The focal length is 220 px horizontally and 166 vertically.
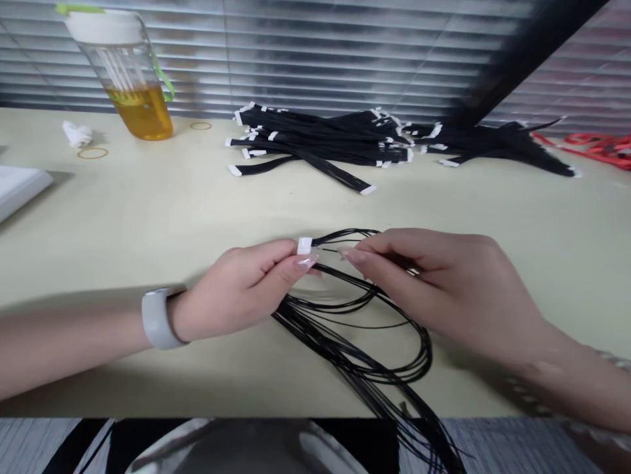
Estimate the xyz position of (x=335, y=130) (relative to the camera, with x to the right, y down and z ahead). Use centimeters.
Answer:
(3.3, -25.2, 39.8)

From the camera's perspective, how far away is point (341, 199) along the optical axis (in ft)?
1.07

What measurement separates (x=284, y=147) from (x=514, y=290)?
36.0 cm

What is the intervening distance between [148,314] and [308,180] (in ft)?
0.98

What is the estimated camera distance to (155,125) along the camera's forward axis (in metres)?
0.32

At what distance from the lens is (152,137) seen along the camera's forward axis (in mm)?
329

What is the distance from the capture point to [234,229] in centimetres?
25.1

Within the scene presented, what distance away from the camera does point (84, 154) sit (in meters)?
0.27

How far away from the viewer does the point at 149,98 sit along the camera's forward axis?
0.941 feet

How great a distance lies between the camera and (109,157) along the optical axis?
281 mm

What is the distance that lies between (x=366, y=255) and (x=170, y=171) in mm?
321

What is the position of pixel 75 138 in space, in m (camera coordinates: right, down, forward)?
(-0.385, -0.216, 0.266)

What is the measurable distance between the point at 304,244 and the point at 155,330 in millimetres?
123

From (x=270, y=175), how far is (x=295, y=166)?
0.05 m

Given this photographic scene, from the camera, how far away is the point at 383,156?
1.345ft

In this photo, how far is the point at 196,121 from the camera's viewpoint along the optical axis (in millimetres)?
411

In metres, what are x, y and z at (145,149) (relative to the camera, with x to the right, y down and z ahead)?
(-0.288, -0.201, 0.310)
